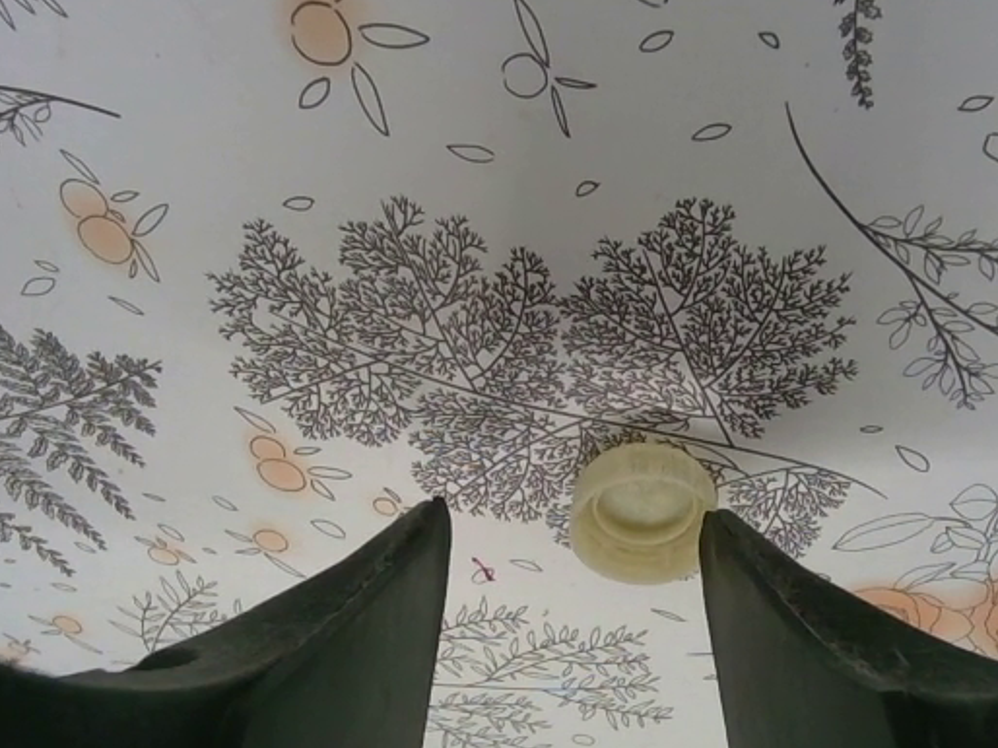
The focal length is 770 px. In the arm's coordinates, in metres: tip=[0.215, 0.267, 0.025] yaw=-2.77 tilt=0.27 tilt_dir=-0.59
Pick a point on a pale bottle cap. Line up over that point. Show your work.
Pale bottle cap: pixel (641, 511)
Spot straight below the gripper: (581, 486)
Error right in the picture ≈ 0.012 m
Error up in the picture ≈ -0.007 m
Picture right, in the arm's axes = (cos(yaw), sin(yaw)) = (cos(-2.77), sin(-2.77)) = (-0.932, -0.363)
Picture up, in the arm's axes = (-sin(yaw), cos(yaw)) = (0.363, -0.932)
Move = error right · picture right + error up · picture up = 0.012 · (-0.932, -0.363) + (-0.007) · (0.363, -0.932) = (-0.014, 0.002) m
Goal = tip + move = (0.215, 0.267) + (-0.014, 0.002) = (0.201, 0.269) m
Distance to move = √((-0.014)² + 0.002²) = 0.014 m
Lined up already (within 0.02 m)? 0.014 < 0.02, so yes
